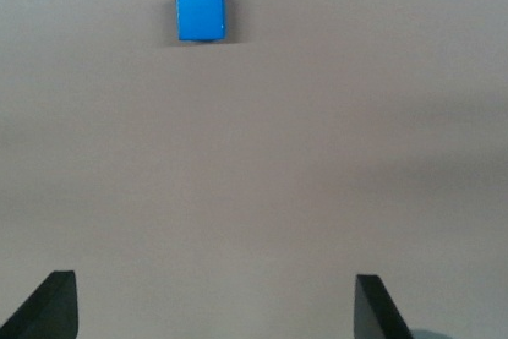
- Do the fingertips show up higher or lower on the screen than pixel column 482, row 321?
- In the picture, the fingertips appear higher than pixel column 482, row 321.
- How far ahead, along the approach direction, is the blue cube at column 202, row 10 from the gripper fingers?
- 0.362 m in the pointing direction.
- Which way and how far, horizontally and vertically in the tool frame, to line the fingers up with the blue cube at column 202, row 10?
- Move the gripper 0.040 m left and 0.129 m up.
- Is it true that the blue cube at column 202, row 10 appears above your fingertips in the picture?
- Yes.
